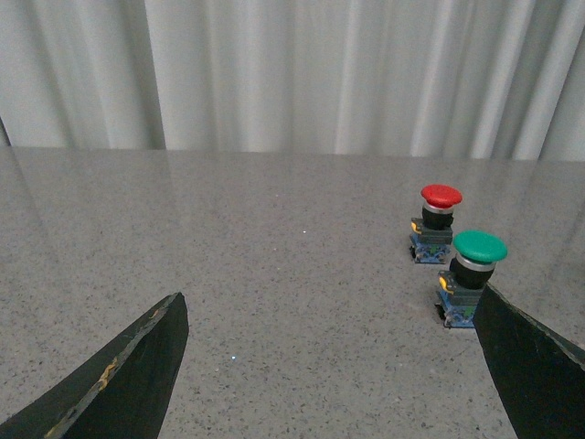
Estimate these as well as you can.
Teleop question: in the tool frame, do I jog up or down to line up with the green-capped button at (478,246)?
Down.

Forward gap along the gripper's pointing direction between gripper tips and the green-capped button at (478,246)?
~147 mm.

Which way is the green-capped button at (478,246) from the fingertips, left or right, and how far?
Right by 129 mm.

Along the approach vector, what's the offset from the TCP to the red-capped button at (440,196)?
~237 mm.

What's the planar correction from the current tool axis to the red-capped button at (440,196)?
Right by 132 mm, down by 84 mm.

